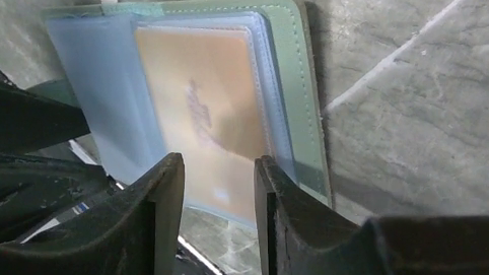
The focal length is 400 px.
### How far ahead of your fingertips is the gold card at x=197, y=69, counting only the way the gripper faces? Reply in plain English.
Approximately 2.7 centimeters.

### lateral delta fingertips to the gold card
Reply in plain English.
Best guess: 1.1 centimeters to the left.

